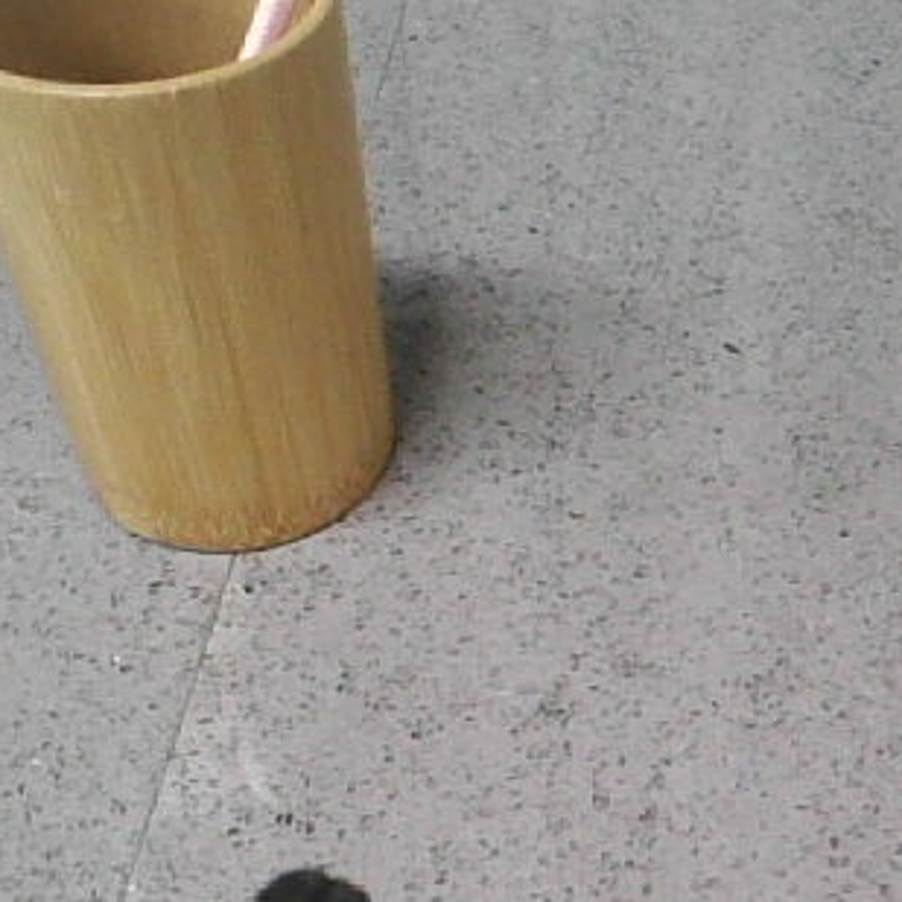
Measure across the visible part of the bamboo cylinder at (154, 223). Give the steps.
True size ≈ 7.4 cm
Endpoints: (0, 242), (362, 198)
Size in pixels = sqrt((362 - 0)^2 + (242 - 198)^2) = 365 px
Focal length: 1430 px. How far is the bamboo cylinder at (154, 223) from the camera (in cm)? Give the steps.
Distance from the camera = focal length * true size / size in pixels = 1430 * 7.4 / 365 = 29.0 cm
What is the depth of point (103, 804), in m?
0.32
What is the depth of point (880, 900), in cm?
31.0
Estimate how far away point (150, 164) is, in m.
0.27
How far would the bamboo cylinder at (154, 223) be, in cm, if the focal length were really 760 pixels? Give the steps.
Distance from the camera = focal length * true size / size in pixels = 760 * 7.4 / 365 = 15.4 cm
